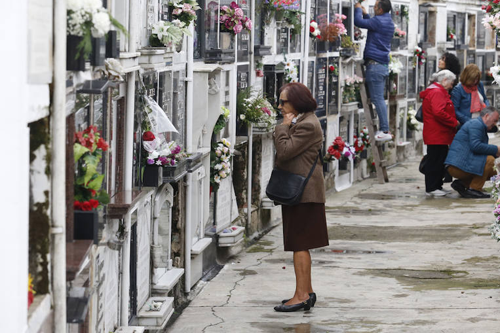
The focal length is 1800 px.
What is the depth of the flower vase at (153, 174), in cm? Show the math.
Edges: (152, 164), (152, 187)
Actual span ≈ 15.4 cm
Span in pixels = 187 − 164 = 23 px
Depth = focal length × actual span / span in pixels = 1800 × 15.4 / 23 = 1205.2 cm
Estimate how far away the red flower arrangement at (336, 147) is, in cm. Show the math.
Edges: (341, 137), (325, 160)
Actual span ≈ 37.6 cm
Span in pixels = √((341 − 325)² + (160 − 137)²) = 28 px
Depth = focal length × actual span / span in pixels = 1800 × 37.6 / 28 = 2417.1 cm
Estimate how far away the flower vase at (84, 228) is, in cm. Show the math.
Edges: (95, 209), (95, 243)
Actual span ≈ 15.6 cm
Span in pixels = 243 − 209 = 34 px
Depth = focal length × actual span / span in pixels = 1800 × 15.6 / 34 = 825.9 cm
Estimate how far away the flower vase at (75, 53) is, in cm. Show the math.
Edges: (76, 35), (75, 71)
Actual span ≈ 15.8 cm
Span in pixels = √((76 − 75)² + (71 − 35)²) = 36 px
Depth = focal length × actual span / span in pixels = 1800 × 15.8 / 36 = 790.0 cm
